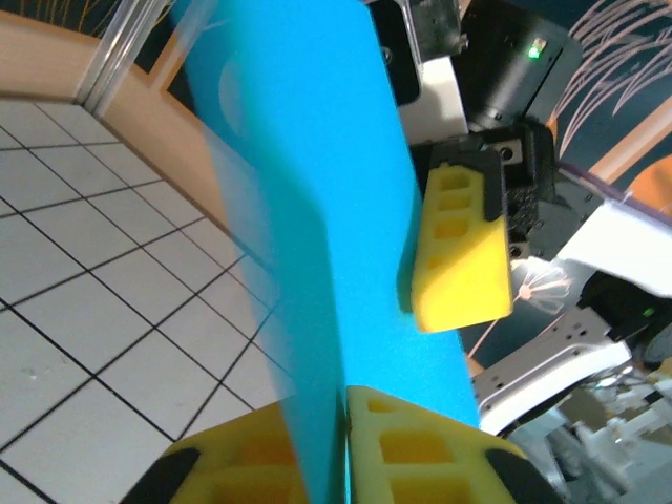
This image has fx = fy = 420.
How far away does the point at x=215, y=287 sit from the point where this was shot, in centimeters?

I'd estimate 62 centimeters.

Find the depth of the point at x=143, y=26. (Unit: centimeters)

It's roughly 73 centimeters from the lens.

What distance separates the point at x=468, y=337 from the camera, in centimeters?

77 centimeters from the camera.

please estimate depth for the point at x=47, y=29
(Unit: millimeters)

Estimated at 618 millimeters.

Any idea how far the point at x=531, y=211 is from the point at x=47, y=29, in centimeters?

The distance is about 75 centimeters.

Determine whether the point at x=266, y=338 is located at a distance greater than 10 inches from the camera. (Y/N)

Y

